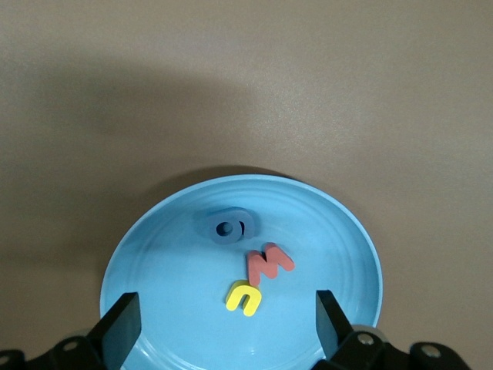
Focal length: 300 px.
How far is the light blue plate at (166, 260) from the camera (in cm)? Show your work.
Actual size: about 18.6 cm
Opposite edges: (105, 272), (380, 272)
Apparent size = 380 - 105 = 275 px
Depth = focal length * actual size / apparent size = 300 * 18.6 / 275 = 20.3 cm
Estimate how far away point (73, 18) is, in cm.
17.3
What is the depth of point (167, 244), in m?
0.207
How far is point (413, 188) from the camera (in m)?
0.225
